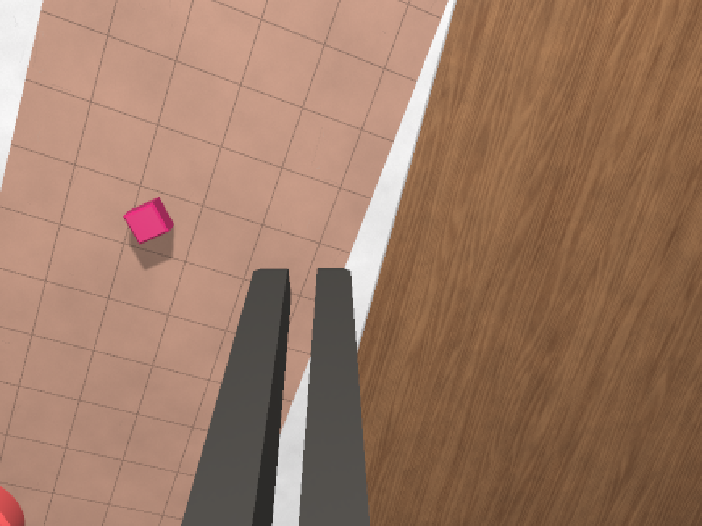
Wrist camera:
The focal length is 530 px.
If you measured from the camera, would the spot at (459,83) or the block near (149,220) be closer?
The block near (149,220)
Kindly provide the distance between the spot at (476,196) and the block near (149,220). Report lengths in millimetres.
837 millimetres
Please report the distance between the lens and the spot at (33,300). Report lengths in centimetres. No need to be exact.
36 centimetres
